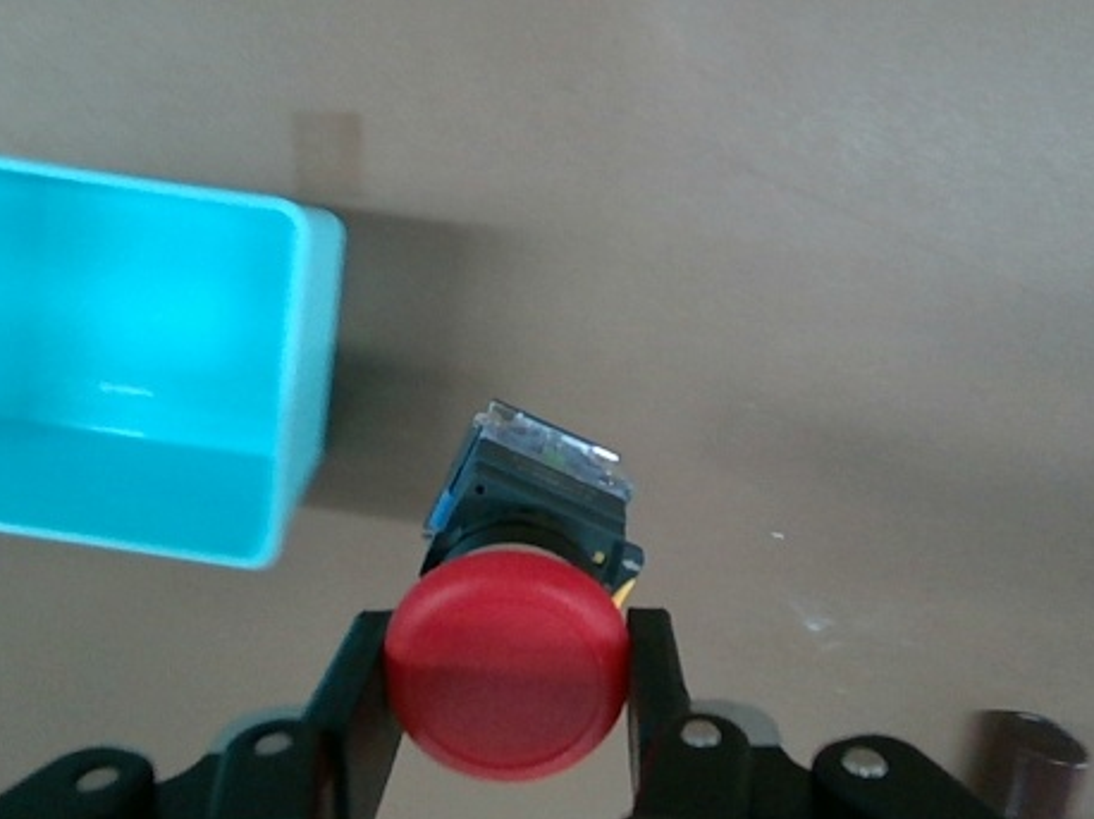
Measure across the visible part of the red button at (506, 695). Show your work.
Real span ≈ 3.8 cm
Endpoints: (506, 552), (506, 779)
Apparent span = 779 - 552 = 227 px
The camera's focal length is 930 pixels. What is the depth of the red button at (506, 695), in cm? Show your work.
Depth = focal length × real span / apparent span = 930 × 3.8 / 227 = 15.6 cm
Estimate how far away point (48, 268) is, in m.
0.333
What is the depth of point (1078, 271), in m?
0.326
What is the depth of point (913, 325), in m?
0.330
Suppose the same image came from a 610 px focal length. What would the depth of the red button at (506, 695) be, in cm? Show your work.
Depth = focal length × real span / apparent span = 610 × 3.8 / 227 = 10.2 cm
